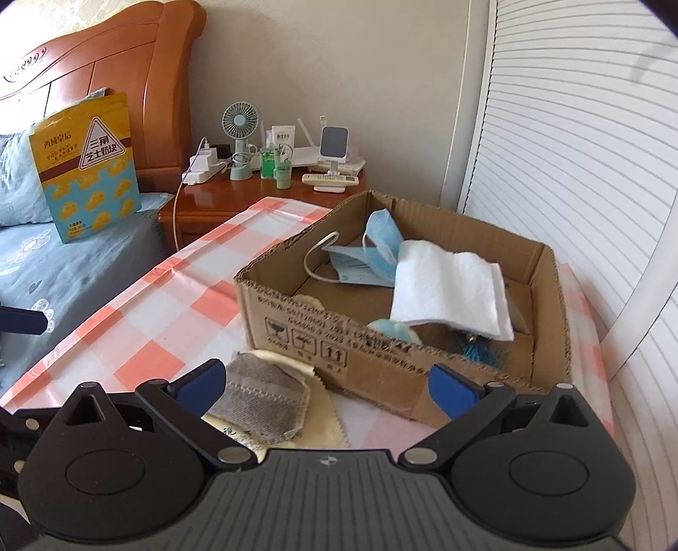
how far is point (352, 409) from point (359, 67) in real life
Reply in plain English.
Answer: Point (359, 67) and point (352, 409) sit about 92.5 cm from each other.
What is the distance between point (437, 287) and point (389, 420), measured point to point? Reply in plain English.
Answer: The 3D distance between point (437, 287) and point (389, 420) comes to 11.8 cm.
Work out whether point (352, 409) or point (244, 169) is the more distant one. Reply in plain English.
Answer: As for point (352, 409) and point (244, 169), the farther away is point (244, 169).
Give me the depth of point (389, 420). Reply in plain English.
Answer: The range from the camera to point (389, 420) is 22.8 cm.
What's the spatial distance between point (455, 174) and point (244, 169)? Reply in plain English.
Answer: distance from point (455, 174) to point (244, 169) is roughly 66.2 cm
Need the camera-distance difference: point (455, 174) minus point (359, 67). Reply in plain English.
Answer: Relative to point (359, 67), point (455, 174) is further back by 16.6 cm.
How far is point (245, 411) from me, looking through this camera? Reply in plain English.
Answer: Measured from the camera, point (245, 411) is 21.3 cm away.
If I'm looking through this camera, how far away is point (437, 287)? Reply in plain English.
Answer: Point (437, 287) is at a depth of 26.1 cm.
